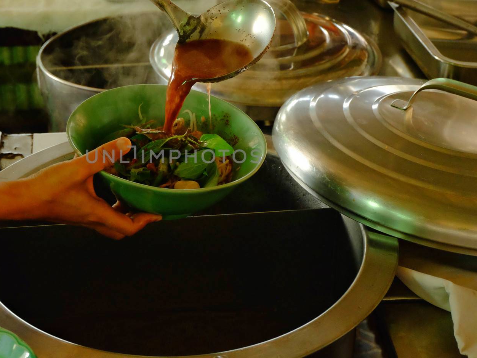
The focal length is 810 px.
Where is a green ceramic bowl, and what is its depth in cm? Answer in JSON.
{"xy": [152, 108], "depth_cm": 91.9}
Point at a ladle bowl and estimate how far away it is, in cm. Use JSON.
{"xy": [239, 28], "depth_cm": 92.8}
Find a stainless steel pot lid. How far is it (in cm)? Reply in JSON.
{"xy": [288, 62], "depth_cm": 106.6}
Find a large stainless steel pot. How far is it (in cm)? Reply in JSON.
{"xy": [95, 61], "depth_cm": 131.8}
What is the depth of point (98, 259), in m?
0.89
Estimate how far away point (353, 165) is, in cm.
80.3
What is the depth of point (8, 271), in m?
0.88
